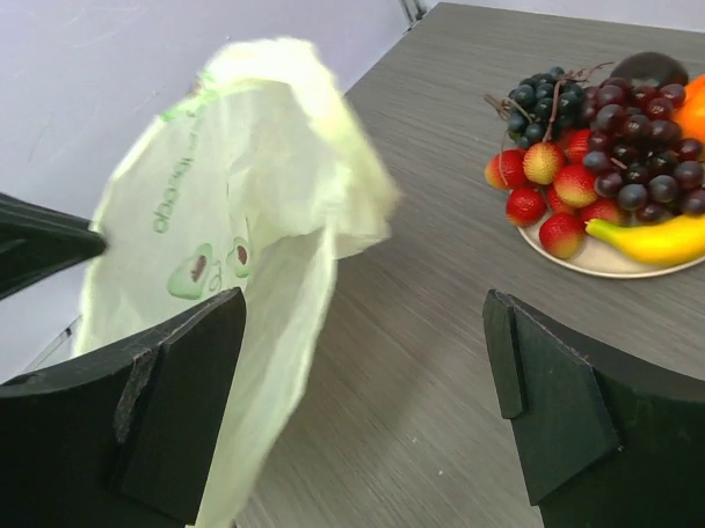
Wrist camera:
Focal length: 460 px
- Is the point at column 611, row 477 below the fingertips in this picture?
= yes
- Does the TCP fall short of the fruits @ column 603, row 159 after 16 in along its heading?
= no
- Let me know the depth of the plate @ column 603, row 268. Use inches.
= 15.3
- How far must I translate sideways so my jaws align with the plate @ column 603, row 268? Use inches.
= right by 7.9
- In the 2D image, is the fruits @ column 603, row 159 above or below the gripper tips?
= above
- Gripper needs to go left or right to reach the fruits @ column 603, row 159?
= right
